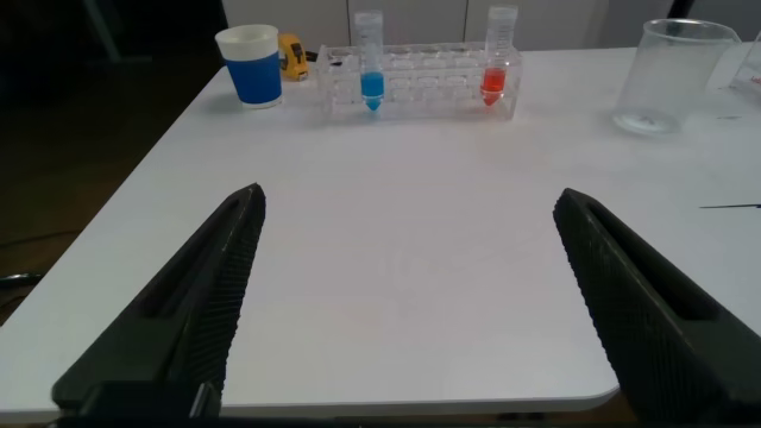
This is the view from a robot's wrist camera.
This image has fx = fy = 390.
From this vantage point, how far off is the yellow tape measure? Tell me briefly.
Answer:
Somewhere near 58.6 cm.
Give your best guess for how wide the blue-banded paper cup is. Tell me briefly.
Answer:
About 6.4 cm, judging by the image.
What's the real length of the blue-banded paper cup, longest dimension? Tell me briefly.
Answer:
around 10.7 cm
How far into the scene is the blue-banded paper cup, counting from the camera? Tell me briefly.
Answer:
That's 45.9 cm.
